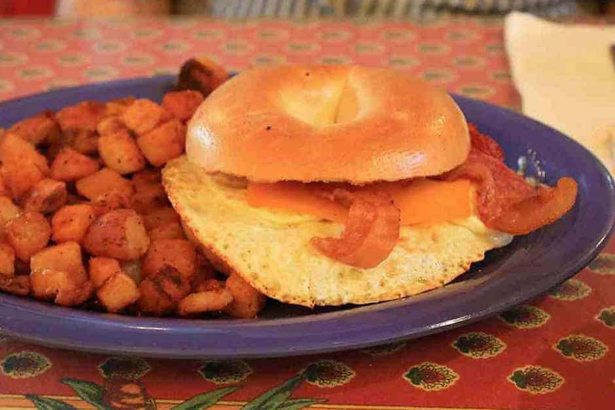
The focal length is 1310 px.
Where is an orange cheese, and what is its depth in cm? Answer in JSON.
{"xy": [401, 192], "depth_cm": 51.3}
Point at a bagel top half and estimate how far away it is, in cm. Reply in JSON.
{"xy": [327, 125], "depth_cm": 51.4}
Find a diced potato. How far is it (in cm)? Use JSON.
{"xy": [118, 236], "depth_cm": 50.1}
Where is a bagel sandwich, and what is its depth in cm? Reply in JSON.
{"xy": [346, 186], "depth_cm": 50.7}
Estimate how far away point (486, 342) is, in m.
0.478
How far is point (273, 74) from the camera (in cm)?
55.6
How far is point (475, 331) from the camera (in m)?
0.485
